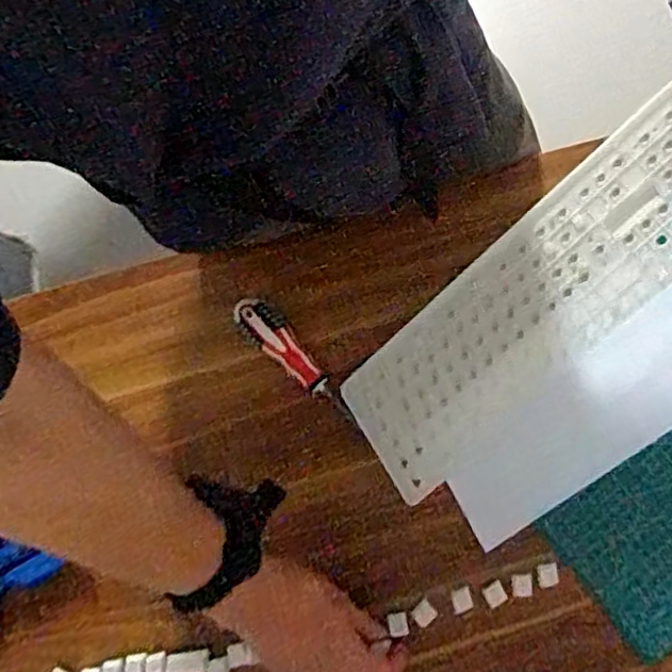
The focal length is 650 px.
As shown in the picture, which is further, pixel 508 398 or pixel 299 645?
pixel 299 645

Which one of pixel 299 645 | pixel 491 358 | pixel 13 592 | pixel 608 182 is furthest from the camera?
pixel 13 592

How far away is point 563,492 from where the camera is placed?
62.0 centimetres

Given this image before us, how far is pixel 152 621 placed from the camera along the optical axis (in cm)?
68.7

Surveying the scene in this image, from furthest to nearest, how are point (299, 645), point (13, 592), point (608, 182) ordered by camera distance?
point (13, 592)
point (299, 645)
point (608, 182)

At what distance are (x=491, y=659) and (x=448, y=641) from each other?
3.9cm

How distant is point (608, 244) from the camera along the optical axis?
20.62 inches

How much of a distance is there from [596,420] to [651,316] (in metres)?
0.116

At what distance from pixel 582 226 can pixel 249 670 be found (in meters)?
0.488

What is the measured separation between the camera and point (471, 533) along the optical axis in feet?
2.081

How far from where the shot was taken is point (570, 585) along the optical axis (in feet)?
1.999

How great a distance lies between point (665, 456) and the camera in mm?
605

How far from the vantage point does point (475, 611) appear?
2.025 ft

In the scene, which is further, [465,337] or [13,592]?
[13,592]

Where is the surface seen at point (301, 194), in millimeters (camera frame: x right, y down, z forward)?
(-25, -114, 517)

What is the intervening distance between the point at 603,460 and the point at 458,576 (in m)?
0.168

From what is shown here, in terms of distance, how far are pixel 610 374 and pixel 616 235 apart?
6.39 inches

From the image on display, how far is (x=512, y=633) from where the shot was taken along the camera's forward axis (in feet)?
1.998

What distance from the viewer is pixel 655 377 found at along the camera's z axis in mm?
613

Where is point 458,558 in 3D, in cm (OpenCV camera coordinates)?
(11.7, 19.7, 63.2)

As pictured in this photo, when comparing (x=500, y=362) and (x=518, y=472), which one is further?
(x=518, y=472)

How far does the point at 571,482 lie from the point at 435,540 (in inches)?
5.39

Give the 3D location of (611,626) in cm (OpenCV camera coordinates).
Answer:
(24.6, 25.0, 59.6)
